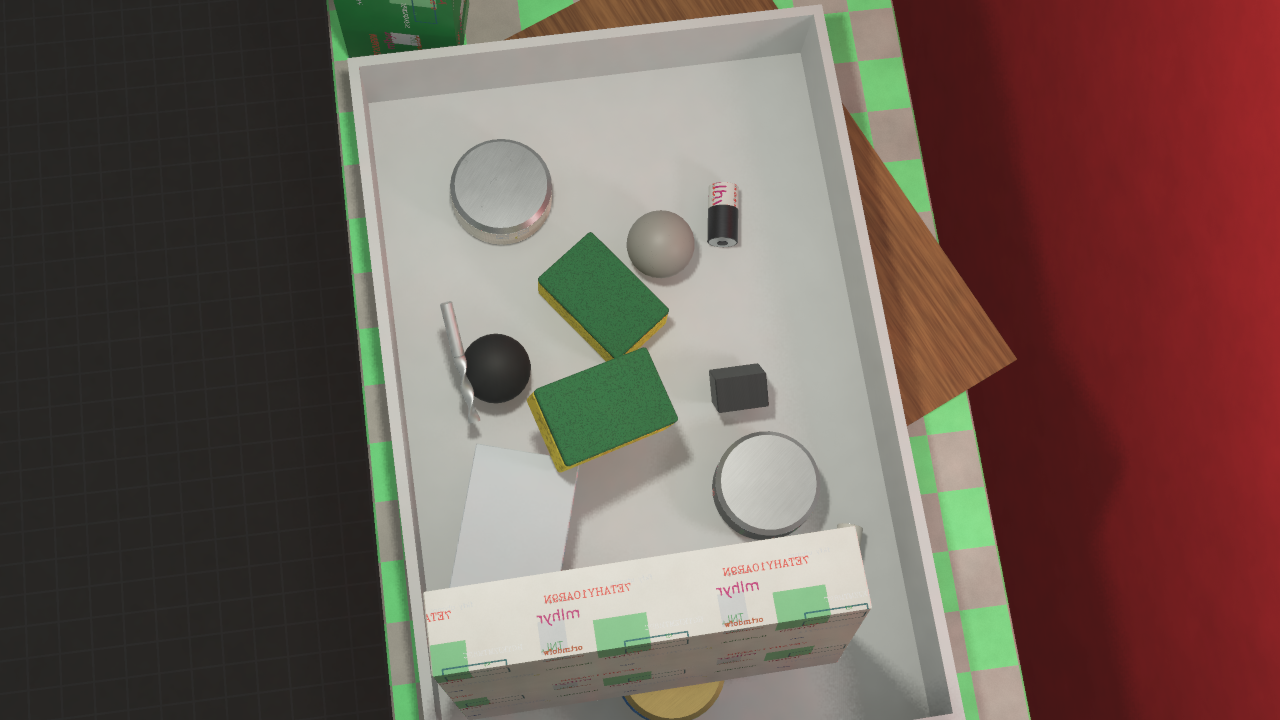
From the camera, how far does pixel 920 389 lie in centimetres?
131.9

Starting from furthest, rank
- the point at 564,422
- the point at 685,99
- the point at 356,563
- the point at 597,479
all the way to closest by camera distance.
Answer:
the point at 356,563
the point at 685,99
the point at 597,479
the point at 564,422

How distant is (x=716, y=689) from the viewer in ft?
3.96

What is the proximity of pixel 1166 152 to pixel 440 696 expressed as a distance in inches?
32.79

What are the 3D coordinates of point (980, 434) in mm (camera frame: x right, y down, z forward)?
(467, 102, 2151)

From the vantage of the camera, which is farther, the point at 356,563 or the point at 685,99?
the point at 356,563

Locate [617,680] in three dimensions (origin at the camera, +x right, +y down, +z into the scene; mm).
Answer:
(-16, 230, 1124)

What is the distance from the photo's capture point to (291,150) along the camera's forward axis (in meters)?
2.27

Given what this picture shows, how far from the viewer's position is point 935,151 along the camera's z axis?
7.246 ft

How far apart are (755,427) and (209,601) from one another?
1.08 meters

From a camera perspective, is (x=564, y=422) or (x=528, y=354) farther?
(x=528, y=354)

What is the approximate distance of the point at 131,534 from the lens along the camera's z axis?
2.12 metres

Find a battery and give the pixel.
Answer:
(723, 214)

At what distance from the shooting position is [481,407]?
4.241 feet

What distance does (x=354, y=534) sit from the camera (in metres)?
2.13

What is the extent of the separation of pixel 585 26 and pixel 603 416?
15.23 inches

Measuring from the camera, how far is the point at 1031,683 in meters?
2.06

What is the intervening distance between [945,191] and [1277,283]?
91.1cm
